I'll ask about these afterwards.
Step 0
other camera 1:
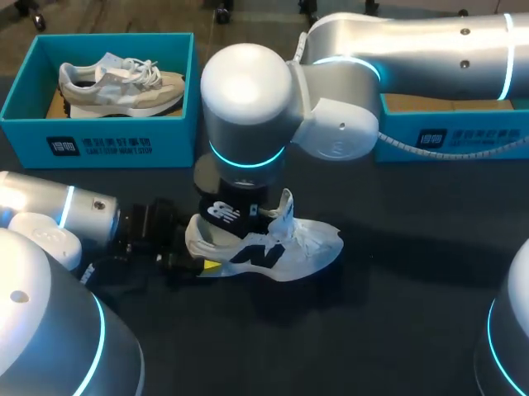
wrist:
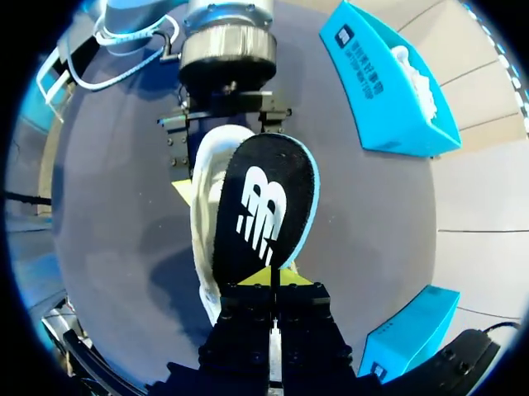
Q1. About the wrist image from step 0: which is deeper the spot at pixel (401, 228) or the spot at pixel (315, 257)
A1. That's the spot at pixel (401, 228).

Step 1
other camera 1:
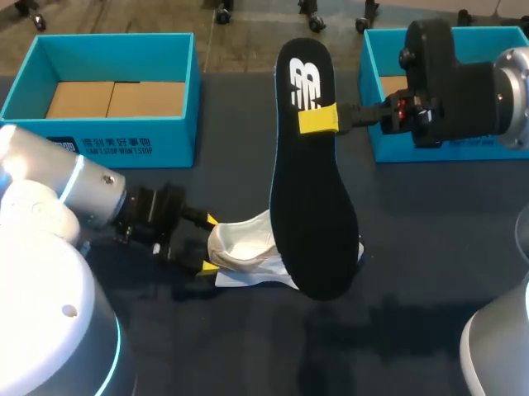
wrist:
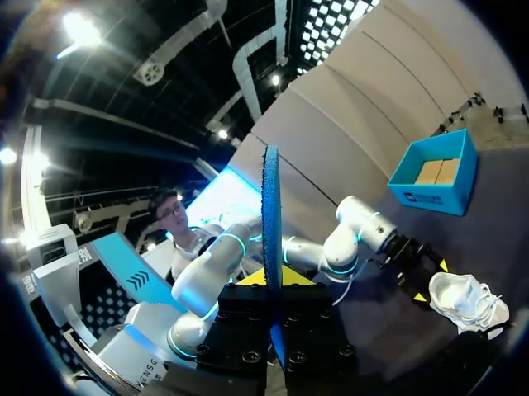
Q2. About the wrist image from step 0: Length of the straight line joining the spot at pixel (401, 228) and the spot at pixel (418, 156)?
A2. Around 22 centimetres.

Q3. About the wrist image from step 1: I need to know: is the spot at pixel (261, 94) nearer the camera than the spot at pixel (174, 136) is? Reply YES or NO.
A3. NO

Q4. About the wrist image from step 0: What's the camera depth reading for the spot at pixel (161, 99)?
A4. Roughly 19 centimetres.

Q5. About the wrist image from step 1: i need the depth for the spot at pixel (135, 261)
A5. Looks like 178 centimetres.

